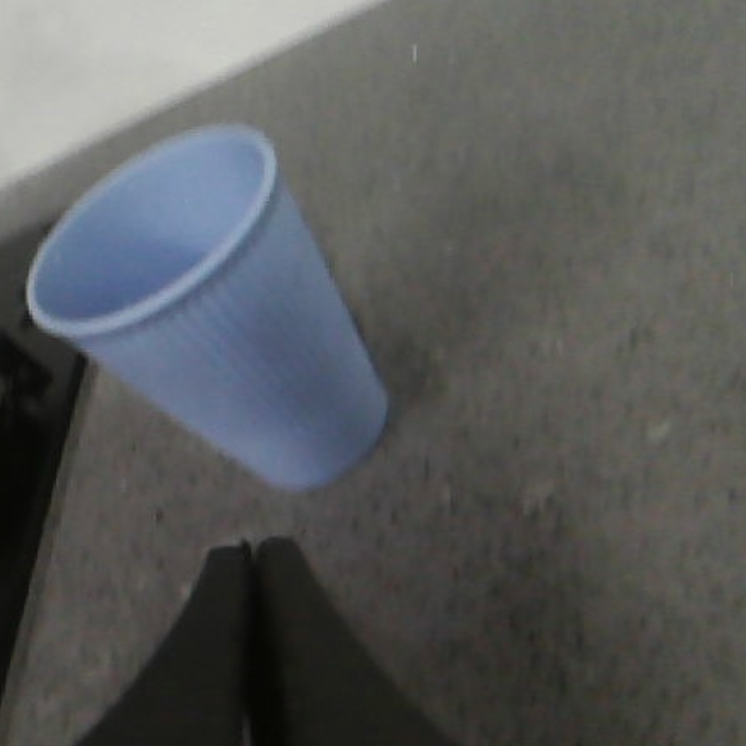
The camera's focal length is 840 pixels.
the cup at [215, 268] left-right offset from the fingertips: left by 12 mm
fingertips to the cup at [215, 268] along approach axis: 99 mm
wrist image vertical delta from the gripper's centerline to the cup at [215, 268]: up by 24 mm
